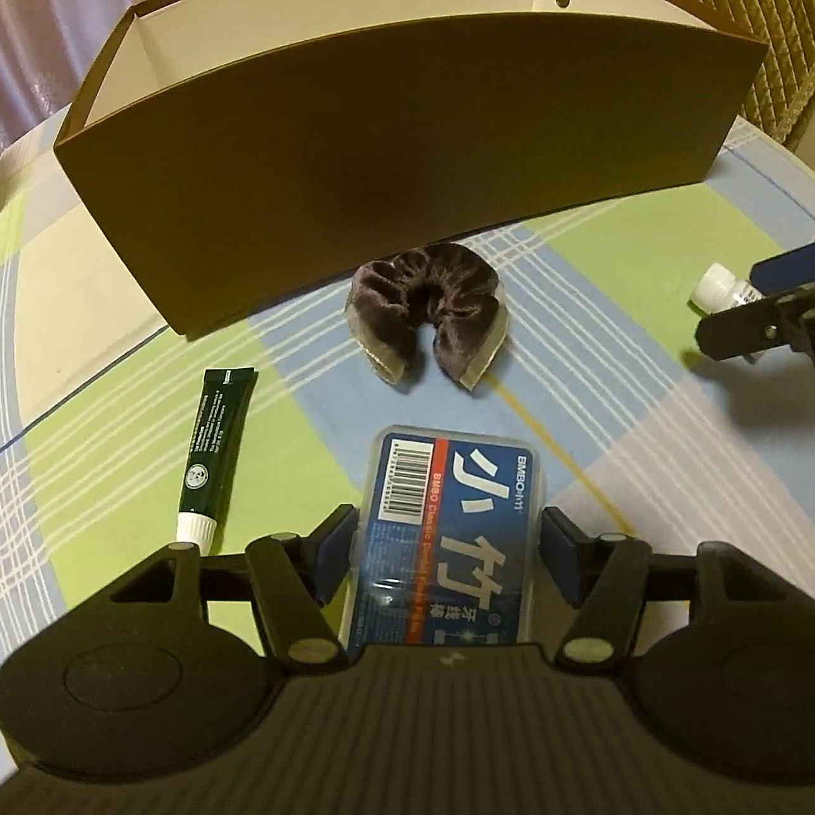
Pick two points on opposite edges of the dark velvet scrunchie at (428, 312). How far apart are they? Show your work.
Actual size ≈ 6.0 cm
Edge pixels: (345, 310), (505, 318)
Size in the image = √((505 - 345)² + (318 - 310)²) = 160 px
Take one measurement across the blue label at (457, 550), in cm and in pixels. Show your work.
Actual size ≈ 5.3 cm
Edge pixels: (354, 538), (533, 559)
Size in the image = √((533 - 354)² + (559 - 538)²) = 180 px
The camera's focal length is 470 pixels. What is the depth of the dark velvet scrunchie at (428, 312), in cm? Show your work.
Depth = focal length × actual size / size in the image = 470 × 6.0 / 160 = 17.6 cm
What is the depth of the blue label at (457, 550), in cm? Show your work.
Depth = focal length × actual size / size in the image = 470 × 5.3 / 180 = 13.8 cm
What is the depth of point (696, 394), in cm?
19.3
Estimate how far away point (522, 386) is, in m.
0.193
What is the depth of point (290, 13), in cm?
25.2
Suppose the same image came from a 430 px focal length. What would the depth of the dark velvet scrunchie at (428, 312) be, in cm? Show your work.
Depth = focal length × actual size / size in the image = 430 × 6.0 / 160 = 16.1 cm
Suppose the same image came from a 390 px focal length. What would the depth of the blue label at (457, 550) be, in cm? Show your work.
Depth = focal length × actual size / size in the image = 390 × 5.3 / 180 = 11.5 cm
